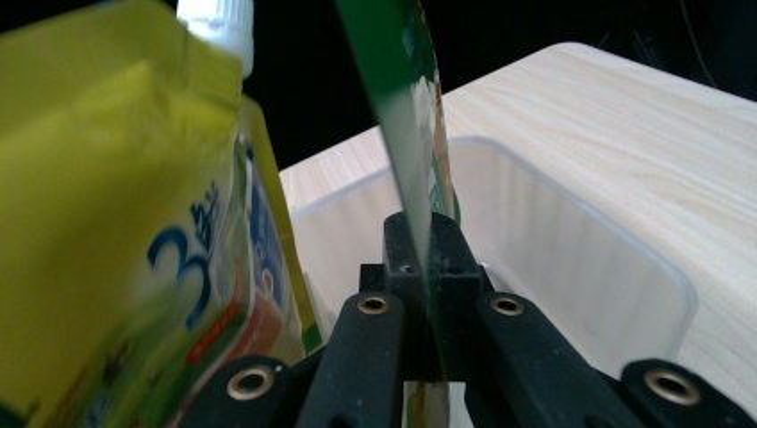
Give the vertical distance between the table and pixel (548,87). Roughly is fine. around 0 centimeters
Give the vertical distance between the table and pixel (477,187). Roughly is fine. around 6 centimeters
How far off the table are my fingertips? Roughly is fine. around 13 centimeters
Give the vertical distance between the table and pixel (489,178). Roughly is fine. around 7 centimeters
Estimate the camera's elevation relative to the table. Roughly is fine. around 21 centimeters
